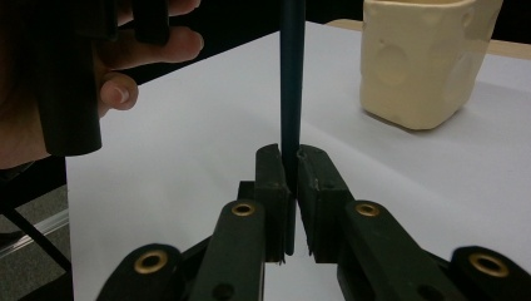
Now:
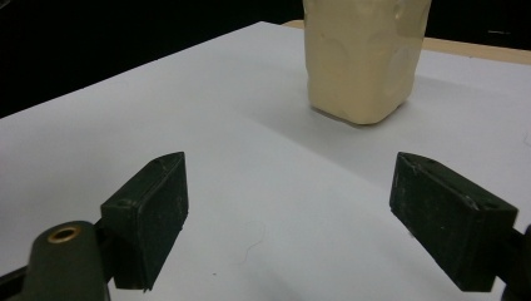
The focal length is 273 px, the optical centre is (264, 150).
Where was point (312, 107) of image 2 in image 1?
[364, 110]
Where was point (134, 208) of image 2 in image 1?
on the gripper
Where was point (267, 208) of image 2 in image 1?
hidden
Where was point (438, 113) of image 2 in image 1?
[500, 121]
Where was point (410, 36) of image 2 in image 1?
[475, 42]
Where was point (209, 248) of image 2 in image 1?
hidden
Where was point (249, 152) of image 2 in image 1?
hidden
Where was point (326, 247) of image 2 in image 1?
hidden
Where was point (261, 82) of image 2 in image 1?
[309, 83]
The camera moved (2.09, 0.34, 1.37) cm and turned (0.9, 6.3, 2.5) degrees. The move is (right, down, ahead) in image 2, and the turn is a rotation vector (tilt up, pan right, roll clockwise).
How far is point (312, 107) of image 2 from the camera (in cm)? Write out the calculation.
Match in image 1: (364, 110)
Lens distortion: small
Corrected for the turn = (364, 110) rotated by (-0.9, -6.3, -2.5) degrees = (329, 112)
Disparity in x = 329 - 312 = 17 px
Pixels from centre = 329 - 264 = 65 px
Depth = (focal length * move right - pixels from centre * move ahead) / disparity = (273 * 2.09 - 65 * 1.37) / 17 = (570.57 - 89.05) / 17 = 481.52 / 17 = 28.3 cm
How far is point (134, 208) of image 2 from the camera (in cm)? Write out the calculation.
Match in image 1: it moves with the camera, so can't triangulate
Depth ≈ 6.3 cm
